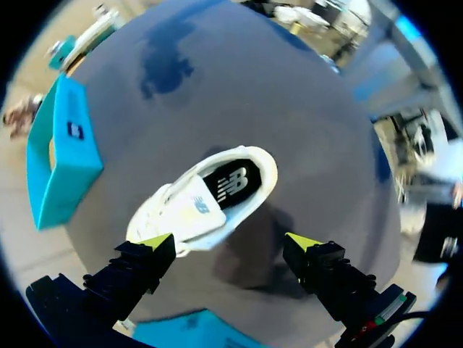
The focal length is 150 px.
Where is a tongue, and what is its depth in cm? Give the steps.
Position in the image: (194, 209)
Opposite edges: (174, 195), (200, 235)
Size in the image = √((200 − 174)² + (235 − 195)²) = 48 px
Real size ≈ 5.6 cm
Distance from the camera = focal length × real size ÷ size in the image = 150 × 5.6 ÷ 48 = 17.5 cm
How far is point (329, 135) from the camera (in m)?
0.273
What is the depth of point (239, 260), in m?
0.264
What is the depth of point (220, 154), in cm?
18.7
